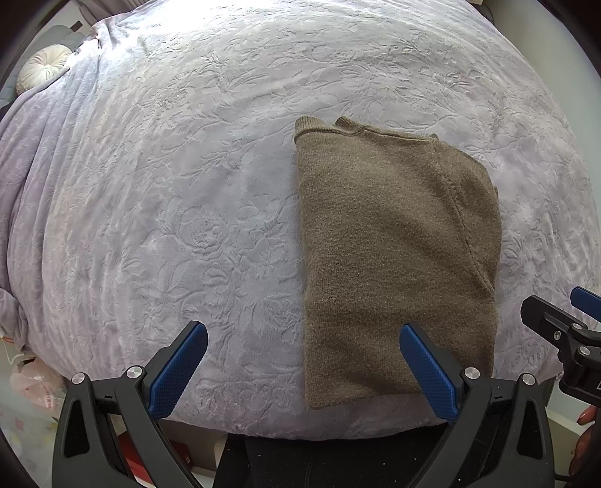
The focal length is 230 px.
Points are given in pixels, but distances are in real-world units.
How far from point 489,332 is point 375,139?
0.226m

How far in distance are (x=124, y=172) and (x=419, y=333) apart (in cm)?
44.0

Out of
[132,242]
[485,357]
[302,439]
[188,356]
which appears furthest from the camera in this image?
[132,242]

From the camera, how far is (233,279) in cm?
24.2

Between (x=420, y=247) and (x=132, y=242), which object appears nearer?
(x=420, y=247)

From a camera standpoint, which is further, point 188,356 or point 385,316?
point 385,316

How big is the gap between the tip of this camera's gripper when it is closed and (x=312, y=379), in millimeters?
87

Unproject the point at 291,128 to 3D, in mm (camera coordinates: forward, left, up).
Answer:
(254, 14, 153)

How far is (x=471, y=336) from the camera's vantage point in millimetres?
162

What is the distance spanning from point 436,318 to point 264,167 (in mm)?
236

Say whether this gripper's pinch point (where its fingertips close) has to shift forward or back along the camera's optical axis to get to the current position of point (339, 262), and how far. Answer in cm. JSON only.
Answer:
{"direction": "forward", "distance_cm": 5.3}

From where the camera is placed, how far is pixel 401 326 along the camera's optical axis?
172 mm

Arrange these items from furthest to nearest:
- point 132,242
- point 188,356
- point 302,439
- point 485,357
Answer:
1. point 132,242
2. point 302,439
3. point 485,357
4. point 188,356

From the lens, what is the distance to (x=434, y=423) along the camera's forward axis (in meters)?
0.187

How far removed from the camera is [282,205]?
0.239 meters

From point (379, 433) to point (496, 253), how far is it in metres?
0.235

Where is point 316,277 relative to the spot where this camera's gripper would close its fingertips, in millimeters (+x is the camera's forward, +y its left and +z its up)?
(55, -12, 16)

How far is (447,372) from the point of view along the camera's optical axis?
63 mm

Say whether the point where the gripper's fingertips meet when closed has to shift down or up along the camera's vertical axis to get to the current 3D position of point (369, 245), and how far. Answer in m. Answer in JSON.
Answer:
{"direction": "up", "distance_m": 0.041}

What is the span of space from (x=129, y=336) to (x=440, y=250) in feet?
1.311

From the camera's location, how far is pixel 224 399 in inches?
8.76

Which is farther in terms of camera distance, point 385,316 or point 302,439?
point 302,439

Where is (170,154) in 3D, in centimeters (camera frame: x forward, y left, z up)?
(27.7, 19.3, 14.6)

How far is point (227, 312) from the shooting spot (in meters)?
0.238

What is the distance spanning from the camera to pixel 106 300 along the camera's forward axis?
0.857ft

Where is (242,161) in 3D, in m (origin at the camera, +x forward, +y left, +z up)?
(0.256, 0.072, 0.110)

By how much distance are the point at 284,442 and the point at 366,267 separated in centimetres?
25.3
